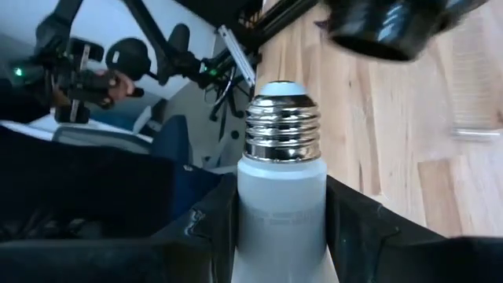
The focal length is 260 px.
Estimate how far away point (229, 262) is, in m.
0.080
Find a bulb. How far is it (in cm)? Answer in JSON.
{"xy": [281, 255], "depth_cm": 8.4}
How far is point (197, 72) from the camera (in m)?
0.796
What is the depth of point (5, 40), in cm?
191.5
